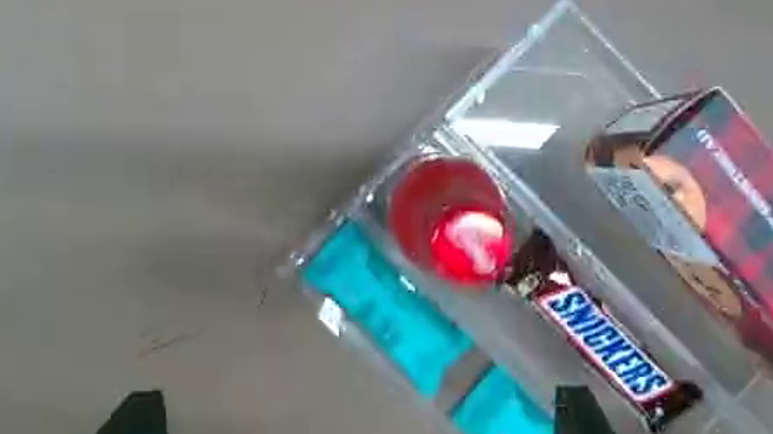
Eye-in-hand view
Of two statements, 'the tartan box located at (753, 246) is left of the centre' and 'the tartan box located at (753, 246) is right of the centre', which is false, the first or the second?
the first

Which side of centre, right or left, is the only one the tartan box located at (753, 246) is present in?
right

